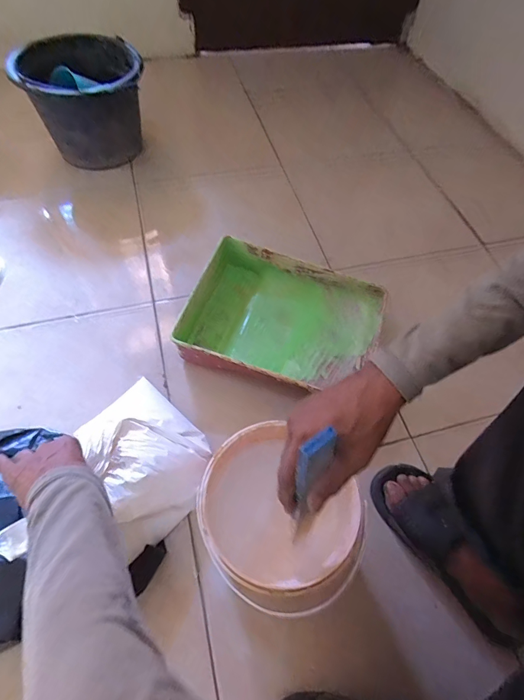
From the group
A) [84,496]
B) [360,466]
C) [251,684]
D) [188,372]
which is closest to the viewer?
[360,466]

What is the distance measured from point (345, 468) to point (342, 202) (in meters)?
1.39

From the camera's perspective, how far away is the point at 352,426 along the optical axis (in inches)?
12.25

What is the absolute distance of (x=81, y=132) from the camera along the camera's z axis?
3.048 feet

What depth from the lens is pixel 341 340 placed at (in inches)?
28.63

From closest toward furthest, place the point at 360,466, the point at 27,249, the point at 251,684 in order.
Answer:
the point at 360,466 < the point at 251,684 < the point at 27,249

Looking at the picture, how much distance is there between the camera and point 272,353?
70.3 centimetres

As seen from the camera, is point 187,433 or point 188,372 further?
point 188,372

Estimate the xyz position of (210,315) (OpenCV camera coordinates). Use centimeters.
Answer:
(-10.4, -7.0, 76.8)

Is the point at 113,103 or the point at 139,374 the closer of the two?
the point at 139,374

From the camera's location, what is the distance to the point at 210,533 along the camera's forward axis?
0.42 m

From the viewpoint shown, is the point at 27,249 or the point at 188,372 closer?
the point at 188,372

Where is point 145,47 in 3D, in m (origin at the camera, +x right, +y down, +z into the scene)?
(-0.463, -1.203, 1.505)

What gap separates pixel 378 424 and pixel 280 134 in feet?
4.44

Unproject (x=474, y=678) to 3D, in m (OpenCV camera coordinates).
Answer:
(0.276, 0.427, 0.491)

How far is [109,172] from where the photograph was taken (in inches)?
40.29

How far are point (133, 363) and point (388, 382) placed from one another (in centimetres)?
54.6

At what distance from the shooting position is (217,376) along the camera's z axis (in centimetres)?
70.3

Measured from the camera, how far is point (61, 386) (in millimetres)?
696

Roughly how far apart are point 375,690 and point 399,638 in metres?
0.07

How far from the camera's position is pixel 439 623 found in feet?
1.72

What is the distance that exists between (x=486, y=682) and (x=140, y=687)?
52.9 cm

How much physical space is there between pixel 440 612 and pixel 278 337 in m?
0.49
